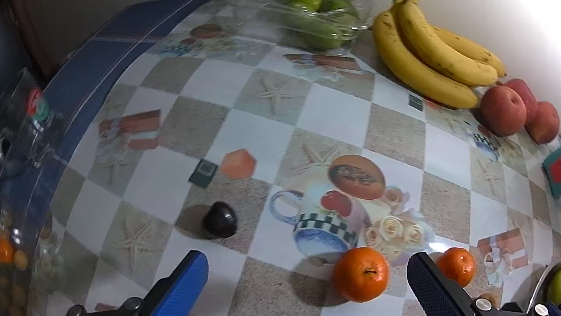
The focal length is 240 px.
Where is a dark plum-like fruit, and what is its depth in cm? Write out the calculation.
Position in the image: (220, 221)
Edge pixels: (219, 201), (219, 239)
Apparent size = 239 - 201 = 38 px
Real size: about 2.8 cm
Depth = focal length * real size / apparent size = 240 * 2.8 / 38 = 17.7 cm
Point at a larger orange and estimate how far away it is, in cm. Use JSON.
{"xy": [361, 273], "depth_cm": 14.6}
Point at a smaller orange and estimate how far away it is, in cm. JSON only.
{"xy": [456, 266], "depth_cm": 15.6}
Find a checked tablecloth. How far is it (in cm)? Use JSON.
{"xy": [333, 112], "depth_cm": 23.3}
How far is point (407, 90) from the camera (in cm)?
26.4
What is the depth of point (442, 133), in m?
0.24
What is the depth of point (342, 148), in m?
0.22
